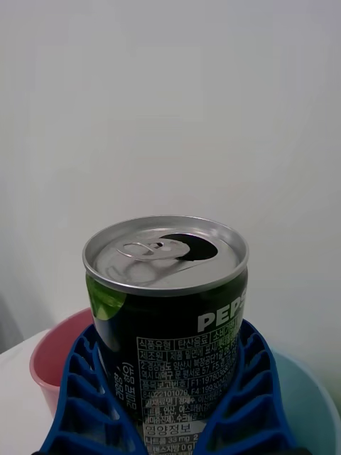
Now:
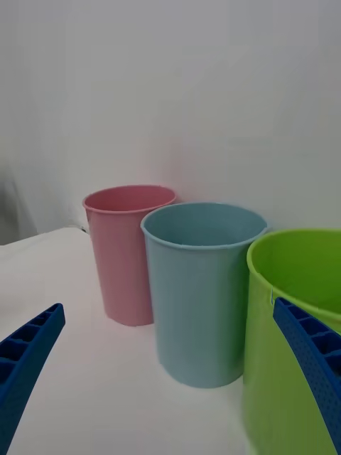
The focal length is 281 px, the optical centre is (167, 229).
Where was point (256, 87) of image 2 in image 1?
[267, 176]
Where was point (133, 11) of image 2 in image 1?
[77, 89]
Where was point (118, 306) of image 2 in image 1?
out of view
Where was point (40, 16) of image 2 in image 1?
out of view
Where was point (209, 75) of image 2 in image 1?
[190, 162]
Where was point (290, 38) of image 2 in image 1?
[313, 104]
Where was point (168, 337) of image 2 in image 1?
out of view
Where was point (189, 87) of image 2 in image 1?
[163, 177]
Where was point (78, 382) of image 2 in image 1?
out of view
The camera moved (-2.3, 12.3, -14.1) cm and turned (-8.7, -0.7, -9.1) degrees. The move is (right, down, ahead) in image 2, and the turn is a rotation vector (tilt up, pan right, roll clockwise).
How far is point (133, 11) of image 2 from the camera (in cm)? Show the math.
Match in image 1: (77, 89)
Lens distortion: too large to triangulate
Estimated depth ≈ 48.1 cm
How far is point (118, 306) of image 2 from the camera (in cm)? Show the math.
Match in image 1: out of view, so can't triangulate
Estimated depth ≈ 49.2 cm
